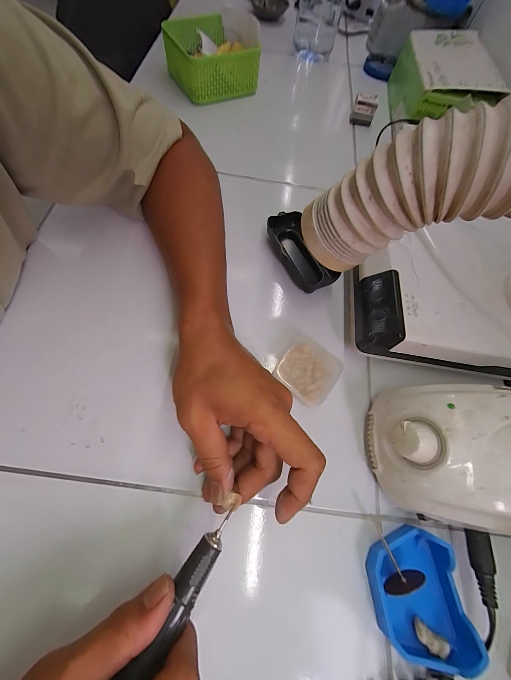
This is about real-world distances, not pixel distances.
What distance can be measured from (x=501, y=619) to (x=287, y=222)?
0.420 meters

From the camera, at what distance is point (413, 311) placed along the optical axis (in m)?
0.246

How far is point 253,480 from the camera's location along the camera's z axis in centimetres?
21.0

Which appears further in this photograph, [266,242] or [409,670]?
[266,242]

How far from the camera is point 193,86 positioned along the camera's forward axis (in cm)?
41.9

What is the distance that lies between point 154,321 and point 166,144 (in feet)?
0.599

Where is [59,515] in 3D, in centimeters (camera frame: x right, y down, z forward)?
(-15.7, 13.9, 22.3)

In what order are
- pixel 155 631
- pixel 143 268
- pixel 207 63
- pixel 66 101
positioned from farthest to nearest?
pixel 207 63 → pixel 143 268 → pixel 66 101 → pixel 155 631

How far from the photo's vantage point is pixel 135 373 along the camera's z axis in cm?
26.8

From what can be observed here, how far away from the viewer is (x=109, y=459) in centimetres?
24.1

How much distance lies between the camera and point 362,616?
0.729 ft

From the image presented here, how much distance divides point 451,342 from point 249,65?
21.12 inches

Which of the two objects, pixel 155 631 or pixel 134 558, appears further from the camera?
pixel 134 558

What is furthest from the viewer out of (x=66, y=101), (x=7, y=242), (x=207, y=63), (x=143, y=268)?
(x=207, y=63)

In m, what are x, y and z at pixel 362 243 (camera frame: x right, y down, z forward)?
(0.076, -0.069, 0.190)

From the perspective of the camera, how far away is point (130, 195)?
0.921 ft

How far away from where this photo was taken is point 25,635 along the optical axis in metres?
0.198

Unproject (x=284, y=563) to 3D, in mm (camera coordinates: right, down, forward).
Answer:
(22, 177, 229)

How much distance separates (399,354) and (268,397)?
5.85 inches

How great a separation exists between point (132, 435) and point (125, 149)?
0.262 m

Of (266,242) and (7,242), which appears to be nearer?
(7,242)

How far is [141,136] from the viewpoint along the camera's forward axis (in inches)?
9.83

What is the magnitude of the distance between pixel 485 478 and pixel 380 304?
0.487 feet
